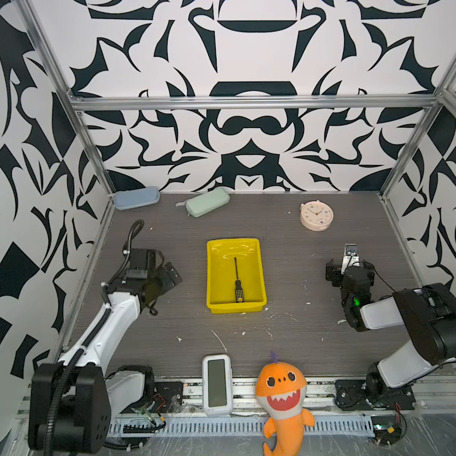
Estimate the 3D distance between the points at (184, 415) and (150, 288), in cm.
34.8
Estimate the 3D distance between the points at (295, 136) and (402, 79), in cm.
37.2
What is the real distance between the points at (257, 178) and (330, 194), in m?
0.328
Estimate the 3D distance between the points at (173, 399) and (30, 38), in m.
1.047
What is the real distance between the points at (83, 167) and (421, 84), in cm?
120.8
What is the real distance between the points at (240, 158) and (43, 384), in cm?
93.8
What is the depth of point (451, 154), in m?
0.910
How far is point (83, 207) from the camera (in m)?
1.072
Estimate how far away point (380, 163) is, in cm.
115.5
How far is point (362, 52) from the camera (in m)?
0.852
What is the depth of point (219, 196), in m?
1.184
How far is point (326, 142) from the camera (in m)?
1.108
